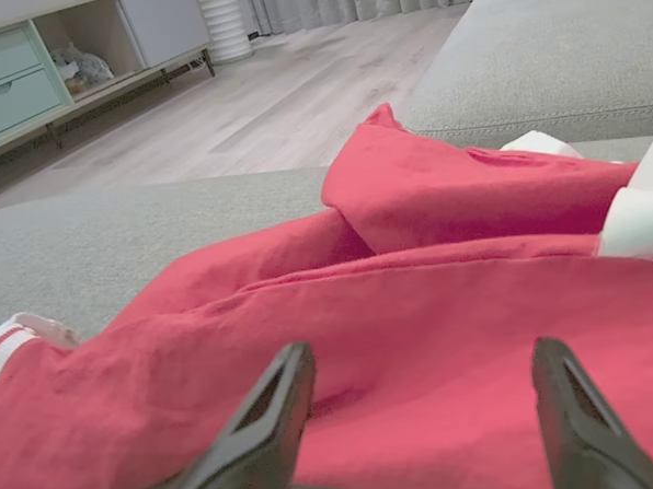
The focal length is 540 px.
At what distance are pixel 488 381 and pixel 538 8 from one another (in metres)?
0.78

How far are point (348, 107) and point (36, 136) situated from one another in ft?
4.91

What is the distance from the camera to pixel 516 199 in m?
0.18

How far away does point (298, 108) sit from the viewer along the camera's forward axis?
86.20 inches

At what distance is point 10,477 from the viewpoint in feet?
0.56

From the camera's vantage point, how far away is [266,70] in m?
3.03

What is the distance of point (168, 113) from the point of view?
2.66 m

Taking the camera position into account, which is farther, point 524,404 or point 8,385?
point 8,385

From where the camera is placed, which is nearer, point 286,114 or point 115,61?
point 286,114

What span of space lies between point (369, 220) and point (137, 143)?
7.529ft

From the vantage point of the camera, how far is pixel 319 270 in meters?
0.18

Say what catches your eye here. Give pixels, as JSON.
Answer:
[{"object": "red garment", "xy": [527, 330]}]

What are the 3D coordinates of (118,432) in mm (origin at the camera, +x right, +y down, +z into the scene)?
(-62, 57, 169)

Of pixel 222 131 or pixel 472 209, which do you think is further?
pixel 222 131

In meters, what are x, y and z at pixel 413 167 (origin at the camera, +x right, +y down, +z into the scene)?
(0.033, -0.029, 0.205)

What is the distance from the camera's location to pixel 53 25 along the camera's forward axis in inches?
107.70

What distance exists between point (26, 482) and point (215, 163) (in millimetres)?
1725

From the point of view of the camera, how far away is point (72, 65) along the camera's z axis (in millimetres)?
2650
